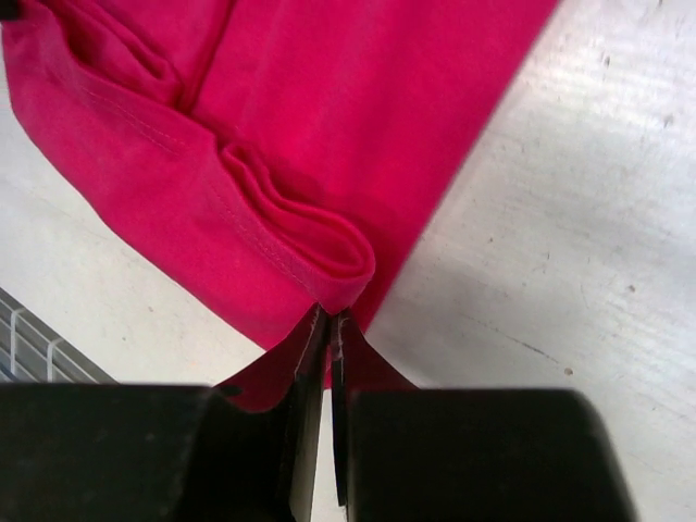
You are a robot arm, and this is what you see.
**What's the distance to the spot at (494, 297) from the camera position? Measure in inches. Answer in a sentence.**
Looking through the camera, the spot at (494, 297) is about 6.0 in away.

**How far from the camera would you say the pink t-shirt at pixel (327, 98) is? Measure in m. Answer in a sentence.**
The pink t-shirt at pixel (327, 98) is at a depth of 0.156 m.

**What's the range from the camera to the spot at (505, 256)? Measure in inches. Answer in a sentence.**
The z-distance from the camera to the spot at (505, 256) is 5.8 in.

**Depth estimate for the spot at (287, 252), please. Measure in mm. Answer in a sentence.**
The spot at (287, 252) appears at a camera distance of 164 mm.

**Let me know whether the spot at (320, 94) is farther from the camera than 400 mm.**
nope

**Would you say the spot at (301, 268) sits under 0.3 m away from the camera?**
yep

